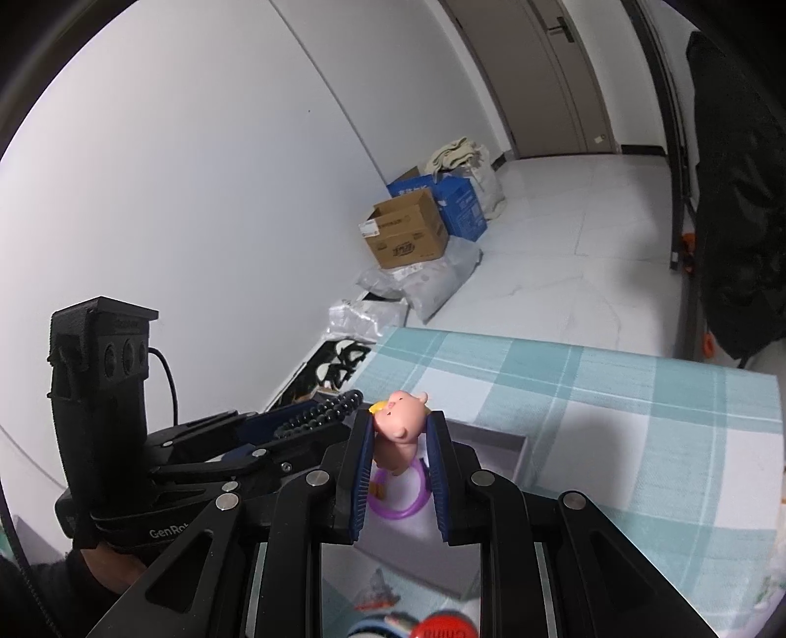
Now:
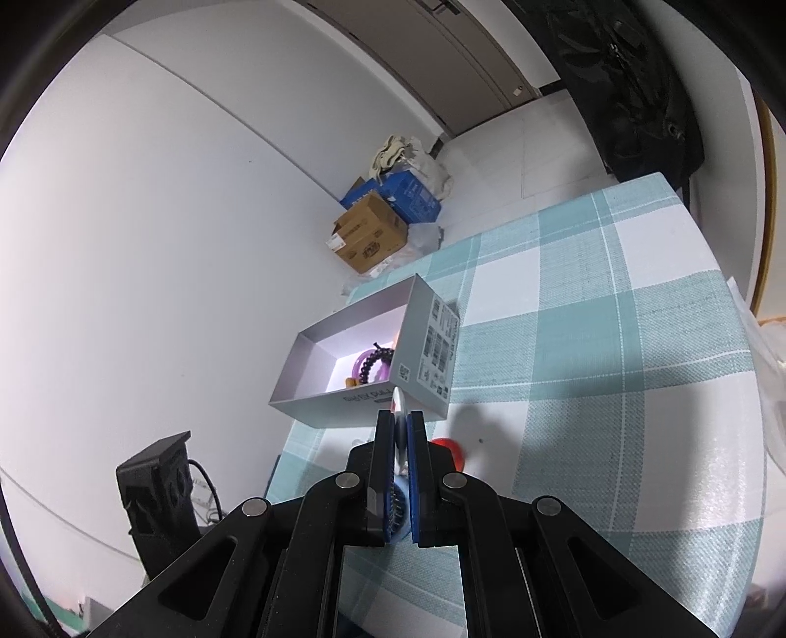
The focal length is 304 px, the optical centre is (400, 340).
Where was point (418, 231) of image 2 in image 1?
[457, 247]
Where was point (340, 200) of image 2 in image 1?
[388, 184]
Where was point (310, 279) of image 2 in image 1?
[328, 258]
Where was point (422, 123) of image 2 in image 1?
[492, 132]
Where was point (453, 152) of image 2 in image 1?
[513, 173]
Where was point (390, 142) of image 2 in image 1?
[461, 143]
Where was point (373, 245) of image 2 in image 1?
[408, 245]
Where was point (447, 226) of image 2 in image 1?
[487, 251]
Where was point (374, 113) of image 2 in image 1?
[450, 106]
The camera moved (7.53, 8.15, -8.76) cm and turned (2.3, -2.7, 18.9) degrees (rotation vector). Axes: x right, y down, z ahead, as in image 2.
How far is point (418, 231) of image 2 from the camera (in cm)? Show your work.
Same point in image 1: (457, 247)
Lens distortion: small
With the camera's turn undone = (457, 247) rotated by (-2.3, 2.7, -18.9) degrees = (440, 244)
Shift in x = 440 - 418 = 22 px
Pixels from centre = 440 - 400 = 40 px
Depth = (focal length * move right - pixels from centre * move ahead) / shift = (304 * 7.53 - 40 * (-8.76)) / 22 = (2289.12 - (-350.4)) / 22 = 2639.52 / 22 = 120.0 cm
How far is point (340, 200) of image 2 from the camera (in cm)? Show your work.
Same point in image 1: (388, 184)
Lens distortion: too large to triangulate
Estimated depth: about 133.0 cm
